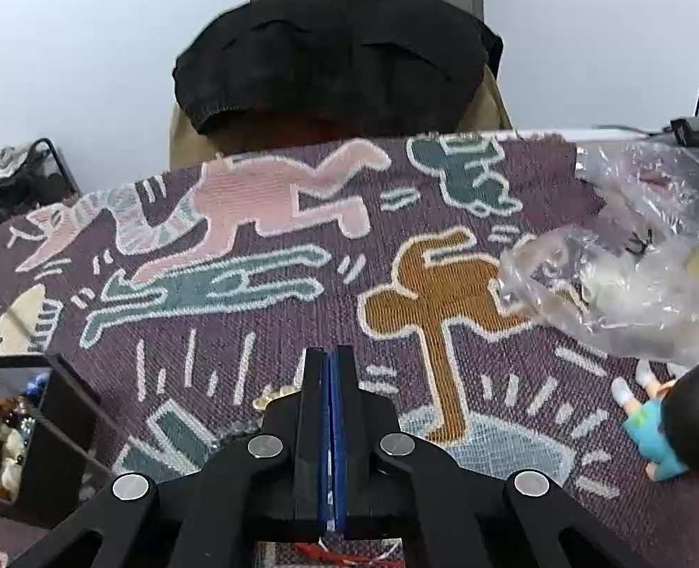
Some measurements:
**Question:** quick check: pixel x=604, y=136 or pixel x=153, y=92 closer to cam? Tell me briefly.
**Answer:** Going with pixel x=604, y=136.

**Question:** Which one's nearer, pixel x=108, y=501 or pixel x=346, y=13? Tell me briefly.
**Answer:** I'd say pixel x=108, y=501.

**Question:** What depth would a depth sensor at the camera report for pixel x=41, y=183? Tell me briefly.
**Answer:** 146.0 centimetres from the camera.

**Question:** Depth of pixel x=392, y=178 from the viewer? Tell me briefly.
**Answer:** Roughly 42.2 centimetres.

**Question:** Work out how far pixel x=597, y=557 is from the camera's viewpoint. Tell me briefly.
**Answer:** About 5.0 centimetres.

